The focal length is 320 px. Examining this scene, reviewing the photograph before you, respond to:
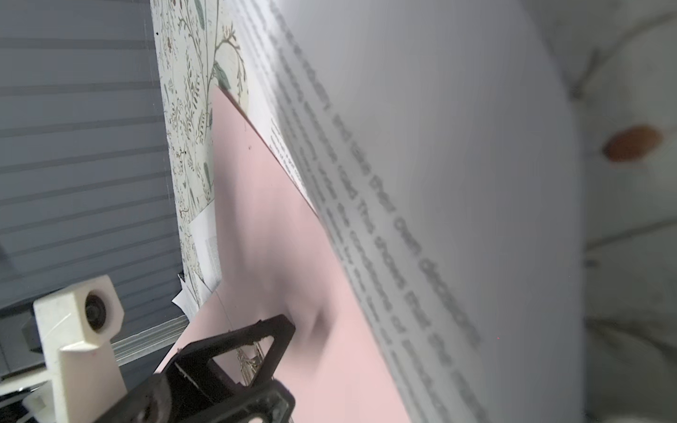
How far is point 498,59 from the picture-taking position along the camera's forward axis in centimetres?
7.4

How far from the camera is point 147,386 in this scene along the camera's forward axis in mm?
81

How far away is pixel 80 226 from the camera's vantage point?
1.885ft

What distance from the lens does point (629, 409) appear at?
0.068m

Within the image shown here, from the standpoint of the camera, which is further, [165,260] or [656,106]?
[165,260]

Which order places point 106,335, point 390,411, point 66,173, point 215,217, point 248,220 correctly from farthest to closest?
point 66,173 > point 215,217 > point 248,220 > point 106,335 > point 390,411

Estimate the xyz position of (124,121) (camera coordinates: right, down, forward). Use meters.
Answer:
(-0.340, -0.135, 0.496)

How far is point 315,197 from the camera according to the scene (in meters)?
0.156

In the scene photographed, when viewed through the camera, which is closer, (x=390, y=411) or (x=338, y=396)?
(x=390, y=411)

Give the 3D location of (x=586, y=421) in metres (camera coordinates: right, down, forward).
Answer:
(0.058, 0.046, 0.076)

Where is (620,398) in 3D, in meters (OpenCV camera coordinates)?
(0.060, 0.037, 0.069)

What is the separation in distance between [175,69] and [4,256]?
1.613 feet

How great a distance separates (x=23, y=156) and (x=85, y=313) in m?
0.455

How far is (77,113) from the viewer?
0.454 metres

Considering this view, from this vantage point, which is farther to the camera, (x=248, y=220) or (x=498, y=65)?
(x=248, y=220)

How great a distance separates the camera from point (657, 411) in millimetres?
65

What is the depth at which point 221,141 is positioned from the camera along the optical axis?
264mm

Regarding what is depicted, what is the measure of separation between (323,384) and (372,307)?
92 millimetres

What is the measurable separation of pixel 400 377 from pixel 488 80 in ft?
0.358

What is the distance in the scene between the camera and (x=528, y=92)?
7.0 centimetres

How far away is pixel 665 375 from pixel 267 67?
6.90 inches

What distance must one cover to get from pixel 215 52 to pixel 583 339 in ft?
0.828

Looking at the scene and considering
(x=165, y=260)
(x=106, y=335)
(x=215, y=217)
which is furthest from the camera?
(x=165, y=260)
